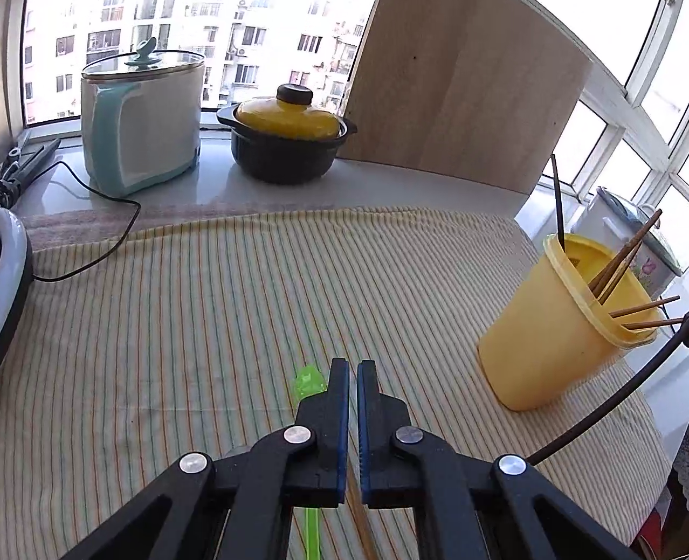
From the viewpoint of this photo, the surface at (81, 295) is 22.5 cm away.
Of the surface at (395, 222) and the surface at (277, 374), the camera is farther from the surface at (395, 222).
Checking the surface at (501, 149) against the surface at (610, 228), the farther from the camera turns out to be the surface at (501, 149).
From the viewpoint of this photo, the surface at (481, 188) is 65.3 cm away.
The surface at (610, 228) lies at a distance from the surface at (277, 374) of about 60.1 cm.
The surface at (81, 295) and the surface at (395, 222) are 37.2 cm apart.
